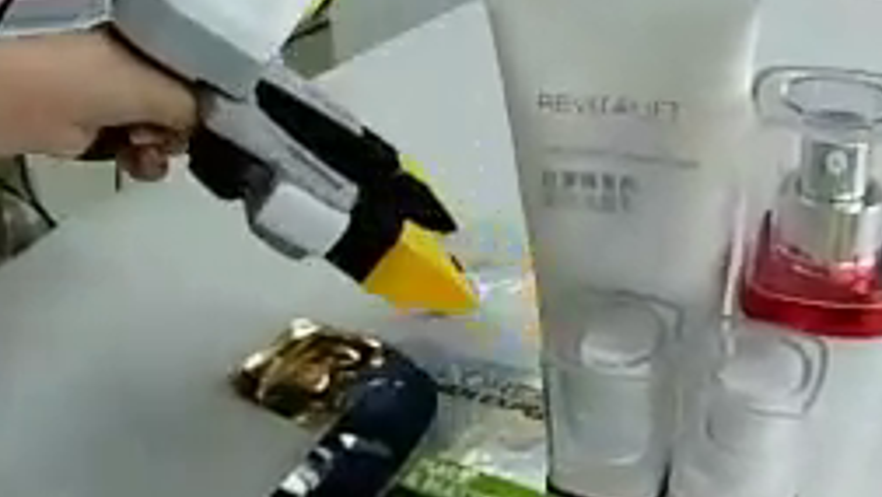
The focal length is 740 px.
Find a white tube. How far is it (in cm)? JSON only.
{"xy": [628, 64], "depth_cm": 14.8}
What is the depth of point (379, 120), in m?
0.627
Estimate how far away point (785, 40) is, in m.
0.745
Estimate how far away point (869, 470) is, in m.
0.258
